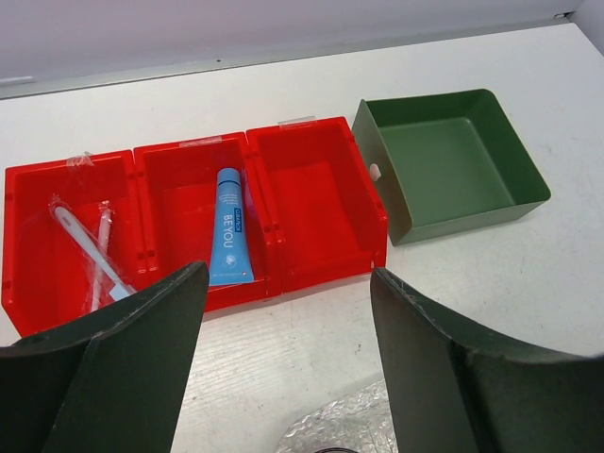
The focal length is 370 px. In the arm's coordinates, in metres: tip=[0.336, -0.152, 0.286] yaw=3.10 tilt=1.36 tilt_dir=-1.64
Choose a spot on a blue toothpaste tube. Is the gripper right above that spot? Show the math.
Blue toothpaste tube: at (229, 263)
Where the gripper would land: (264, 361)
Offset right in the picture ≈ -0.043 m
Offset up in the picture ≈ 0.088 m
Picture right, in the arm's axes = (cos(yaw), sin(yaw)) = (cos(3.10), sin(3.10)) = (-0.999, 0.042)
Picture up, in the arm's axes = (-sin(yaw), cos(yaw)) = (-0.042, -0.999)
Move = offset right × picture right + offset up × picture up = -0.043 × (-0.999, 0.042) + 0.088 × (-0.042, -0.999) = (0.039, -0.090) m
Goal = tip + move = (0.336, -0.152) + (0.039, -0.090) = (0.375, -0.242) m
Distance to move = √(0.039² + (-0.090)²) = 0.098 m
Lined up (within 0.02 m)? 0.098 ≥ 0.02, so no
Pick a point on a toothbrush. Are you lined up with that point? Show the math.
Toothbrush: at (68, 221)
Where the gripper would land: (264, 361)
Offset right in the picture ≈ -0.223 m
Offset up in the picture ≈ 0.132 m
Picture right, in the arm's axes = (cos(yaw), sin(yaw)) = (cos(3.10), sin(3.10)) = (-0.999, 0.042)
Picture up, in the arm's axes = (-sin(yaw), cos(yaw)) = (-0.042, -0.999)
Move = offset right × picture right + offset up × picture up = -0.223 × (-0.999, 0.042) + 0.132 × (-0.042, -0.999) = (0.217, -0.141) m
Goal = tip + move = (0.336, -0.152) + (0.217, -0.141) = (0.553, -0.293) m
Distance to move = √(0.217² + (-0.141)²) = 0.259 m
Lined up (within 0.02 m)? 0.259 ≥ 0.02, so no
